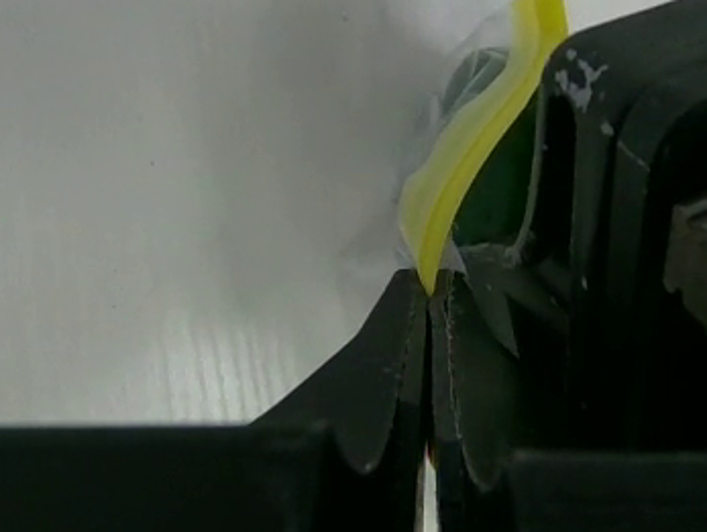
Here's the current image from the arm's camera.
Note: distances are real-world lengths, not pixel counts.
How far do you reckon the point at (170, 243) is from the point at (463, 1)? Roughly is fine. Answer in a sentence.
Going straight from the point at (170, 243) to the point at (463, 1) covers 94 mm.
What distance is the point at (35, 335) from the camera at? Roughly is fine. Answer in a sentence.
The z-distance from the camera to the point at (35, 335) is 164 mm.
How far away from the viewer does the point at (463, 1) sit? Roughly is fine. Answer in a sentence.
Relative to the camera, the point at (463, 1) sits at a depth of 196 mm.
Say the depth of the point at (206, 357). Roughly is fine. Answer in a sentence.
The distance between the lens and the point at (206, 357) is 181 mm.
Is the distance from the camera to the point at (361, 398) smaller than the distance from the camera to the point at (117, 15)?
Yes
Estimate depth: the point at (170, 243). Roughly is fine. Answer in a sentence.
The depth of the point at (170, 243) is 173 mm.
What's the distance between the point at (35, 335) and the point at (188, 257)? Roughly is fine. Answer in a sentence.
In the real scene, the point at (35, 335) and the point at (188, 257) are separated by 33 mm, point to point.
